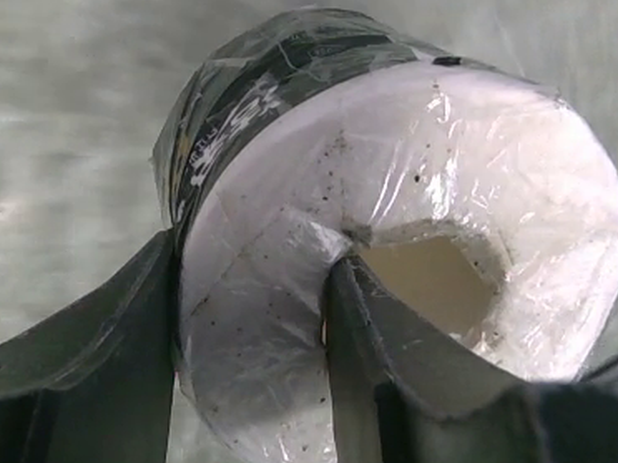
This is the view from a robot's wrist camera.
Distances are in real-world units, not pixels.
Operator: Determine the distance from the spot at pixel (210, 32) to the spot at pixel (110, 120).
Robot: Around 5.4 centimetres.
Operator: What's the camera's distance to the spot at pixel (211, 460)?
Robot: Around 34.4 centimetres.
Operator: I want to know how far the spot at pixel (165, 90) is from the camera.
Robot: Around 26.0 centimetres.
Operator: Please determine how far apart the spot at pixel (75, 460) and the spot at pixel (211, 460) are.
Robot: Around 29.3 centimetres.
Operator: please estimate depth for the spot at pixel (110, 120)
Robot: Around 25.5 centimetres.
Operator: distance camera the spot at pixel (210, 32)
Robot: Around 25.9 centimetres.
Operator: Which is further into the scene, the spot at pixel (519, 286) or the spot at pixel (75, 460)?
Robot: The spot at pixel (519, 286).
